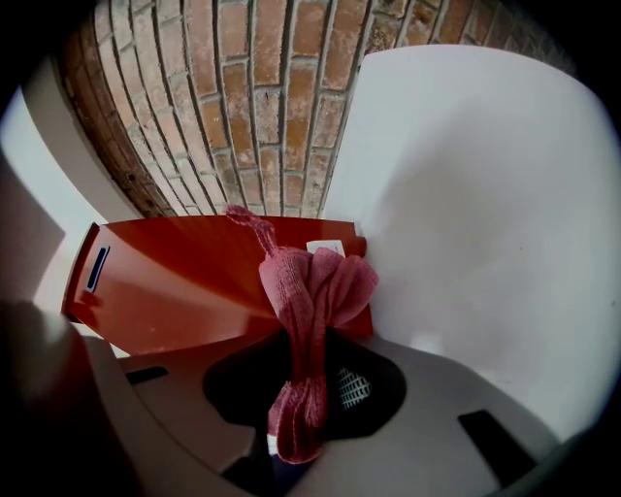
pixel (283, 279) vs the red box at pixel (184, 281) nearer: pixel (283, 279)
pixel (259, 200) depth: 42.3 centimeters
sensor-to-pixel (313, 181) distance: 36.7 centimeters
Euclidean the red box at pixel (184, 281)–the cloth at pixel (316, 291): 13.5 centimeters
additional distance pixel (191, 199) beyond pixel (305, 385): 30.3 centimeters
